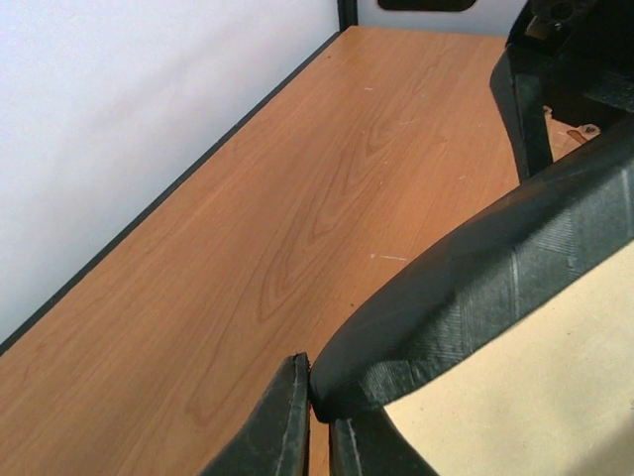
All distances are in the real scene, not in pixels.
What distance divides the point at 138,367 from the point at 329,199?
24.3 centimetres

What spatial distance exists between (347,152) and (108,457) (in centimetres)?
37.8

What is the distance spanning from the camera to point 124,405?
30.0 centimetres

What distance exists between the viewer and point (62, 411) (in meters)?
0.303

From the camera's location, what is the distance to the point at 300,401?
7.2 cm

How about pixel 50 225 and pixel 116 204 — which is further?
pixel 116 204

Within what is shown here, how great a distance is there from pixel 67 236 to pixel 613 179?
0.464 m

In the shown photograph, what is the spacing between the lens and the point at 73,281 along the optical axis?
16.34 inches

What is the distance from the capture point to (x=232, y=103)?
0.565m

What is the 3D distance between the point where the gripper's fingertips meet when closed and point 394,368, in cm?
3.7

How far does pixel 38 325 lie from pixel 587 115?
44.4cm

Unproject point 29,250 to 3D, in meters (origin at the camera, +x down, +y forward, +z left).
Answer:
(0.011, 0.378, 0.280)

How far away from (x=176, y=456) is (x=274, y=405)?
0.829 feet

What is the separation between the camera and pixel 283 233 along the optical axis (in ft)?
1.305

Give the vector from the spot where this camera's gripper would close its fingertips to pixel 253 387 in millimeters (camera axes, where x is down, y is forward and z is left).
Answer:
(78, 201, 48)

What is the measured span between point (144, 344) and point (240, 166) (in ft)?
0.793

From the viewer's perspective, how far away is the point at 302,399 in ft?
0.239

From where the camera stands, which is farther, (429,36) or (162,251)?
(429,36)

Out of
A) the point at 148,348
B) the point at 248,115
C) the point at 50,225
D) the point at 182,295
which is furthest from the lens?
the point at 248,115

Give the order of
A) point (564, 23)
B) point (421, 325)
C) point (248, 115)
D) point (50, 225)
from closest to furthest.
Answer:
point (421, 325) → point (564, 23) → point (50, 225) → point (248, 115)

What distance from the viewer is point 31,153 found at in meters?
0.356

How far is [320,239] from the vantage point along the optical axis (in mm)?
385

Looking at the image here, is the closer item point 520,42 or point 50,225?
point 520,42

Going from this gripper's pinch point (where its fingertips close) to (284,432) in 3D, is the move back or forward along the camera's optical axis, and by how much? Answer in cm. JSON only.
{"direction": "back", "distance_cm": 3.4}

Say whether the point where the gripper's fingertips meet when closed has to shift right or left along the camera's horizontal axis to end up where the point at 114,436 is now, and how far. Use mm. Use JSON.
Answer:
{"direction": "left", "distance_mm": 150}

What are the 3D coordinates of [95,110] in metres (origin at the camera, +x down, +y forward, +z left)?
(-0.133, 0.397, 0.226)

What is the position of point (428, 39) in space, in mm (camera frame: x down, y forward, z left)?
(-334, 643, -192)
